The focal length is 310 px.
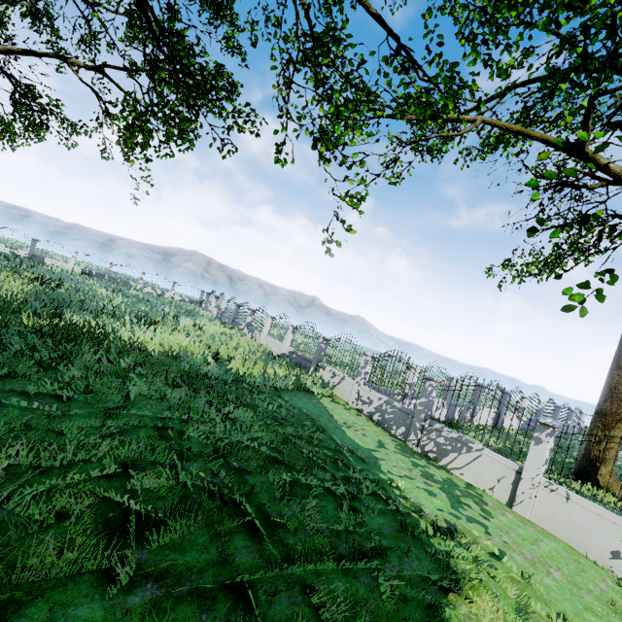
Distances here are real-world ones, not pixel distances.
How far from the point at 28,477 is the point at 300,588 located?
11.4 ft

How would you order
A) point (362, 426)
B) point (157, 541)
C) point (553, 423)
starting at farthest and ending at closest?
point (362, 426)
point (553, 423)
point (157, 541)

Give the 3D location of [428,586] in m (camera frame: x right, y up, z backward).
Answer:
(1.54, -3.62, -4.08)

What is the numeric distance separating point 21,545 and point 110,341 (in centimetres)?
790

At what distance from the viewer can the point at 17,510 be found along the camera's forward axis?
3.29 metres

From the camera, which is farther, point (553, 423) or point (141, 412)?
point (553, 423)

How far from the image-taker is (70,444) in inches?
183

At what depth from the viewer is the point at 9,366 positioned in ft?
21.5

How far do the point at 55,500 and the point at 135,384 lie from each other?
13.3 feet

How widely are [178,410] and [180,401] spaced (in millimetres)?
429

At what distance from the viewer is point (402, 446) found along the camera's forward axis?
31.8 feet

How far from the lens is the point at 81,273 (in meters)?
30.1

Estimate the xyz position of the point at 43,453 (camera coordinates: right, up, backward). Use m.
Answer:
(-3.55, -1.89, -4.12)

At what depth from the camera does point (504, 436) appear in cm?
1673

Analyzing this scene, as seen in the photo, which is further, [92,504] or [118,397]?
[118,397]

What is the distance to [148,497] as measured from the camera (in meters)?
4.09

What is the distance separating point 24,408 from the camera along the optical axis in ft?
17.1

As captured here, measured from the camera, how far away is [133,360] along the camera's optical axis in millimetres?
9320

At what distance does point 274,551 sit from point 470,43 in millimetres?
14613

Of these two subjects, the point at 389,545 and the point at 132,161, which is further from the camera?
the point at 132,161

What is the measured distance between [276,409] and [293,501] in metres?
4.38

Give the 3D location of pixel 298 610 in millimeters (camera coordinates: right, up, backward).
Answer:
(-124, -3067, -3182)

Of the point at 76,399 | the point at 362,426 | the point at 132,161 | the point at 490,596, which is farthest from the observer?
the point at 132,161
